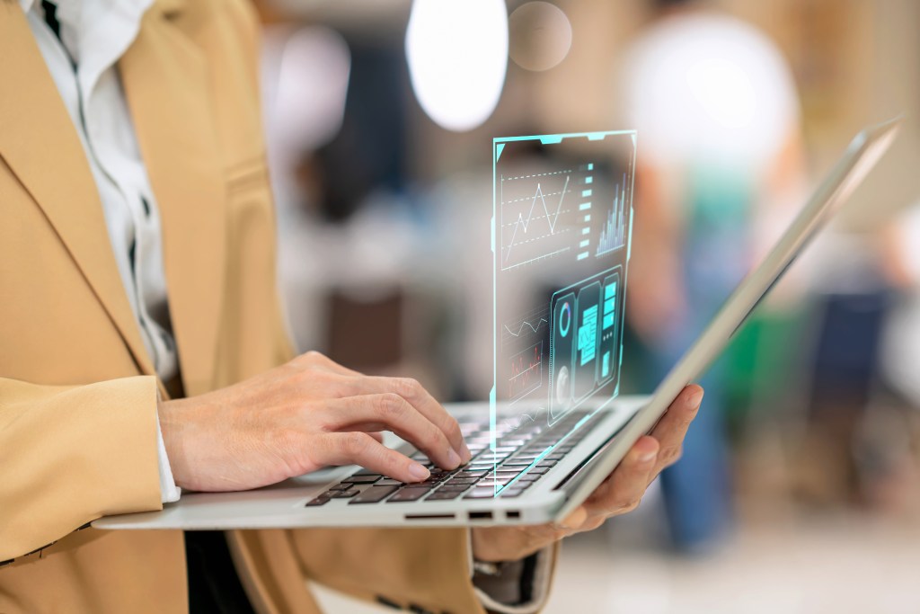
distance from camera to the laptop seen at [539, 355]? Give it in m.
0.650
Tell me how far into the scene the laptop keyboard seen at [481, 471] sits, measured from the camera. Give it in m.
0.673
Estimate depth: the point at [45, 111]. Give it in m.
0.720
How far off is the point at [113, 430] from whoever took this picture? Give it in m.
0.647
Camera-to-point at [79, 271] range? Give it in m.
0.714
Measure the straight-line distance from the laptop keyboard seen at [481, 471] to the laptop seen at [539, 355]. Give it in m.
0.066
